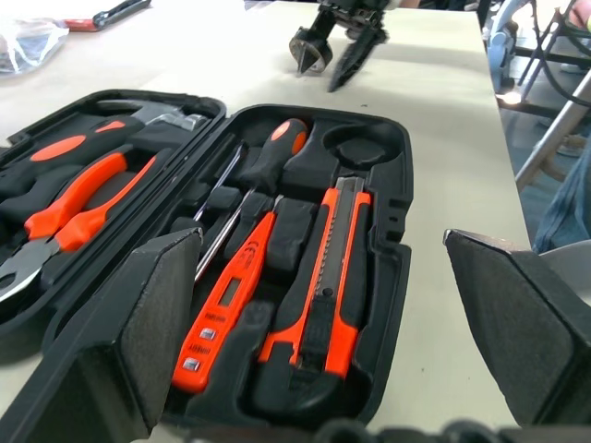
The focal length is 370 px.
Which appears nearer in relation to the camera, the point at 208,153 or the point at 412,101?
the point at 208,153

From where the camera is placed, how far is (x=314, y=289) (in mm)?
174

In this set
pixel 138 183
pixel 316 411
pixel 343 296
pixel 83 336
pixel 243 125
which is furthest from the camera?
pixel 243 125

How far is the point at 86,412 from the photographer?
5.7cm

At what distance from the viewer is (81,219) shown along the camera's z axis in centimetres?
20.3

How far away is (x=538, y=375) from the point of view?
2.56 inches

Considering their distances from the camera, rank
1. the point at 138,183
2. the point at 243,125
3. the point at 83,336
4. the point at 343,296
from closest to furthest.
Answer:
the point at 83,336, the point at 343,296, the point at 138,183, the point at 243,125

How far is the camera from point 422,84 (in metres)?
0.39

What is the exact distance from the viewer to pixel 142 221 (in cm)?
20.0

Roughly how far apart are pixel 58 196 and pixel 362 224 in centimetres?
18.6

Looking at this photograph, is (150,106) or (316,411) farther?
(150,106)

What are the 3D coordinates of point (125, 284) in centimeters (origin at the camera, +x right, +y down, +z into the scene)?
(-3.2, 1.2, 6.8)

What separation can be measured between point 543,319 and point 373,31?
0.38 m

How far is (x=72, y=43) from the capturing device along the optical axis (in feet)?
1.75

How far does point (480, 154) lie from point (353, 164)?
113 mm

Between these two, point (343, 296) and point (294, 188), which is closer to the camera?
point (343, 296)

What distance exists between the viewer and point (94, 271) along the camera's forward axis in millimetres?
174

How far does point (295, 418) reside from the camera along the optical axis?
0.13 metres

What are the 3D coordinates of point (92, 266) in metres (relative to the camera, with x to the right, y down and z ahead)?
(-0.101, 0.022, 0.180)

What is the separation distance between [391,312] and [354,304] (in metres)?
0.02

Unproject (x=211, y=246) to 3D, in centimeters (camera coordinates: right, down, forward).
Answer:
(-4.6, 1.3, 19.9)

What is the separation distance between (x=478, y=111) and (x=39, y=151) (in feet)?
1.22

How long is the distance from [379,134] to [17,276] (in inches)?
9.72
